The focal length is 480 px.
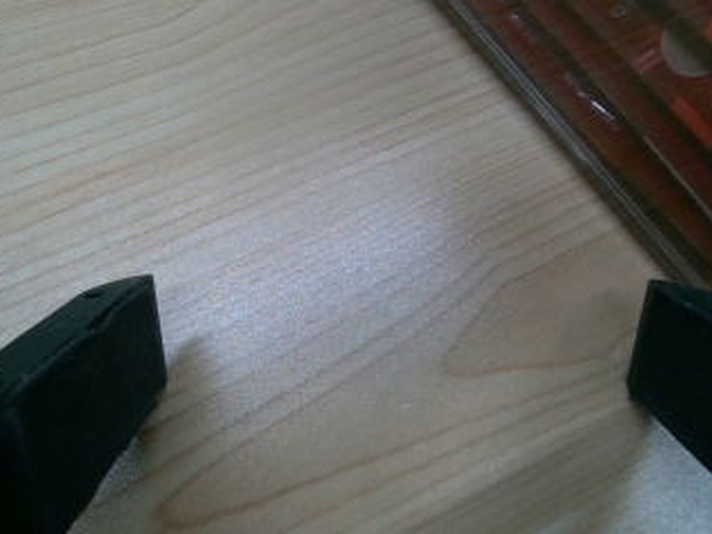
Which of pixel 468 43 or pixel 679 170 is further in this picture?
pixel 468 43

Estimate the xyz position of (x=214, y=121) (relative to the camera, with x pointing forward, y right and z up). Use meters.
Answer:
(0.119, -0.035, 0.036)

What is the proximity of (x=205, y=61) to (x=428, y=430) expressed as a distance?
0.354ft

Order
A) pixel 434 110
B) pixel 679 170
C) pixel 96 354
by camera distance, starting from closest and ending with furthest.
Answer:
pixel 96 354, pixel 679 170, pixel 434 110

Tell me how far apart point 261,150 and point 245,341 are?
1.86 inches

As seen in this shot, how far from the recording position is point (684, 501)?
0.085 meters

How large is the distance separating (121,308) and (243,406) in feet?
0.101

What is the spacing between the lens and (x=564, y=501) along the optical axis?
85mm

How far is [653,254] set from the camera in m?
0.106

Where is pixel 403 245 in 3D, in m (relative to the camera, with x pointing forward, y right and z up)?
(0.105, 0.010, 0.005)

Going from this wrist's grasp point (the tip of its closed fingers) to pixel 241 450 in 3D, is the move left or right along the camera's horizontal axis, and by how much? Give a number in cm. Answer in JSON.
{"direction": "left", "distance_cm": 2.9}

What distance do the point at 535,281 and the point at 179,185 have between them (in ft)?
0.269

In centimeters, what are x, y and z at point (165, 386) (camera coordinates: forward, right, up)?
(9.1, -3.6, -2.3)

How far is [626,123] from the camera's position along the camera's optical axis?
0.103 metres

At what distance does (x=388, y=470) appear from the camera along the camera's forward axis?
86 millimetres

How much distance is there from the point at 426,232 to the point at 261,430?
0.053m

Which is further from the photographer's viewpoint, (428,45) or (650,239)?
(428,45)

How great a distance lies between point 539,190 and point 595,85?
2.5 centimetres

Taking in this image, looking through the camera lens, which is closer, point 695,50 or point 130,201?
point 695,50

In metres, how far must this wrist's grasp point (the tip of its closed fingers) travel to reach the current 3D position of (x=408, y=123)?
0.044

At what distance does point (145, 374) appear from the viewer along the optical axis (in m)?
0.078

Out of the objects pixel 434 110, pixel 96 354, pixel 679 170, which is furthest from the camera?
pixel 434 110

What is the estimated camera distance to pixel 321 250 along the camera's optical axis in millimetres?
105

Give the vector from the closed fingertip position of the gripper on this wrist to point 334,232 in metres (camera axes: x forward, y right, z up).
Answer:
(-0.007, -0.013, 0.015)

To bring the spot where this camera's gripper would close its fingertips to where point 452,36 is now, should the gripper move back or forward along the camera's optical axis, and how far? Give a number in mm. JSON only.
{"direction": "forward", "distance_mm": 20}

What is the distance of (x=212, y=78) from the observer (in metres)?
0.125

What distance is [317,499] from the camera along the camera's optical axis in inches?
3.30
